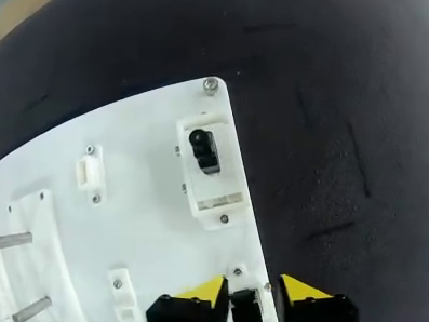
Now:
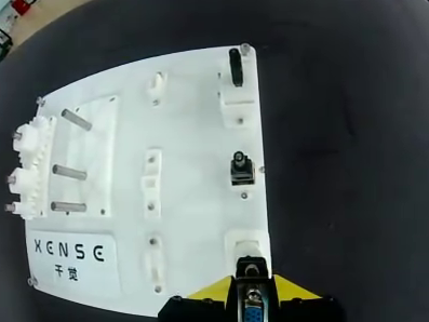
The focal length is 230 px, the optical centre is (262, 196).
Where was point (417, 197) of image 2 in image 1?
out of view
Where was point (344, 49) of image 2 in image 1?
[347, 64]
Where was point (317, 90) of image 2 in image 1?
[322, 139]
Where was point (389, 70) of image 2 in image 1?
[402, 89]
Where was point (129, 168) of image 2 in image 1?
[94, 291]
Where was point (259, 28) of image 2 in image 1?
[226, 43]
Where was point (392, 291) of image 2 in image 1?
out of view
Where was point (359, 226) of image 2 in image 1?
[377, 300]
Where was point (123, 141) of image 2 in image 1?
[75, 256]
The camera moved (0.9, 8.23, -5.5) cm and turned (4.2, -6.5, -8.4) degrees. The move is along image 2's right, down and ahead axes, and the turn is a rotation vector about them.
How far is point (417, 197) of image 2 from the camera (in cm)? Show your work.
In image 1: out of view, so can't triangulate
Depth by eye ≈ 19.8 cm
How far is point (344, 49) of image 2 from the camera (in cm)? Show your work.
In image 1: (347, 64)
Lens distortion: too large to triangulate
Depth by eye ≈ 20.7 cm
